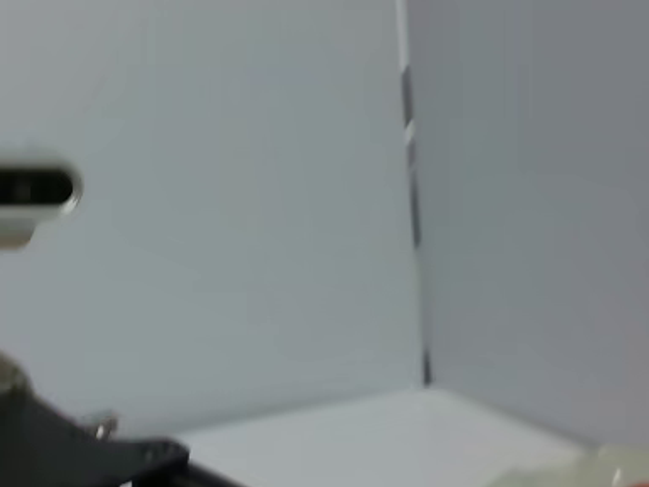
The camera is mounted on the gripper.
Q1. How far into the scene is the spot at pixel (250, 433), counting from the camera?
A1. Around 870 millimeters

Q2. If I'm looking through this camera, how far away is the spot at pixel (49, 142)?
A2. Around 828 millimeters

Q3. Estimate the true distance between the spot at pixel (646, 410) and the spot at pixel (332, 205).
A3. Around 326 millimeters

